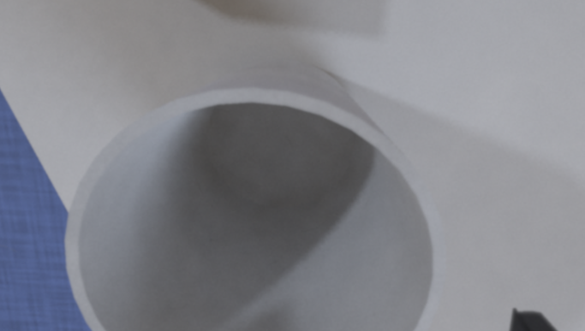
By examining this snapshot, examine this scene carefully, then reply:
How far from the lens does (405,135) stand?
0.22 metres

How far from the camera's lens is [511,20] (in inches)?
8.04

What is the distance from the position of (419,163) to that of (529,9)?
6.8 centimetres

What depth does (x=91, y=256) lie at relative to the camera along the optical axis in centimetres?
14.1

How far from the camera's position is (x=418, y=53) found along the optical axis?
210mm

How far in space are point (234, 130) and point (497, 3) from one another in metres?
0.10

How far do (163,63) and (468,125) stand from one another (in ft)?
0.38

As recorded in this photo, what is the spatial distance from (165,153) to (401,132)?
9.2 centimetres

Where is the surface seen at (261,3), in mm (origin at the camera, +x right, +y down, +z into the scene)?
(-11, -57, 206)

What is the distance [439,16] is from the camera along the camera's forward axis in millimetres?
205

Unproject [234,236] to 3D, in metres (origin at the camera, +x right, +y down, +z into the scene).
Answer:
(-0.021, 0.025, 0.208)

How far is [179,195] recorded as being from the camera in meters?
0.19

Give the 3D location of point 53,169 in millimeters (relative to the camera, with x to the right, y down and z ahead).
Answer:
(-94, 2, 233)

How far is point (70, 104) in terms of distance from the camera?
0.731 feet

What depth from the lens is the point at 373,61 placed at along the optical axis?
21.2 centimetres

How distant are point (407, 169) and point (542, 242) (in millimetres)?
141

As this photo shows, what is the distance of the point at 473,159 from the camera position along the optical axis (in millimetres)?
224
